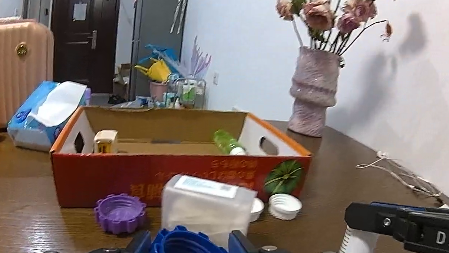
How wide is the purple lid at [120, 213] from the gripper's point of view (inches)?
2.2in
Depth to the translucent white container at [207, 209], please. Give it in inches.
9.7in
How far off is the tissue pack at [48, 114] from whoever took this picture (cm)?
42.8cm
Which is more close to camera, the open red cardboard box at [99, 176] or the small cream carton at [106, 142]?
the open red cardboard box
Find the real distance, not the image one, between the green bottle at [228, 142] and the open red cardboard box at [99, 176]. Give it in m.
0.271m
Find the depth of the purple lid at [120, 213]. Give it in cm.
29.1cm
